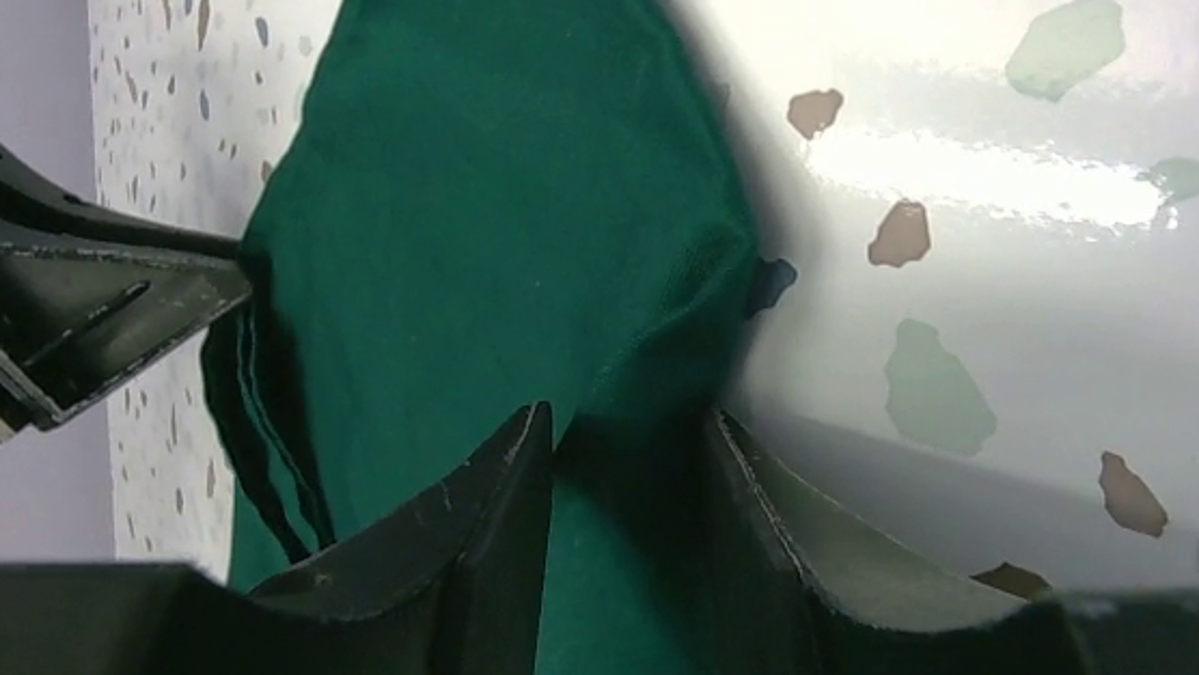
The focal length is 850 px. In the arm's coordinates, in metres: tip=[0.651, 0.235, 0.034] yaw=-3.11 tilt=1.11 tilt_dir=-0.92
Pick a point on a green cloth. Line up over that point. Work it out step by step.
Green cloth: pixel (501, 223)
Where the gripper would land: (623, 426)
Error right in the image ≈ -0.054 m
Error up in the image ≈ 0.039 m
Image right, in the arm's axes = (cos(yaw), sin(yaw)) = (cos(-3.11), sin(-3.11)) = (-1.000, -0.032)
Image up, in the arm's axes = (-sin(yaw), cos(yaw)) = (0.032, -1.000)
Move = error right · image right + error up · image up = -0.054 · (-1.000, -0.032) + 0.039 · (0.032, -1.000) = (0.055, -0.037) m
Goal = tip + move = (0.651, 0.235) + (0.055, -0.037) = (0.706, 0.198) m
Distance to move = √(0.055² + (-0.037)²) = 0.066 m
Lined up already (within 0.02 m)? 0.066 ≥ 0.02, so no
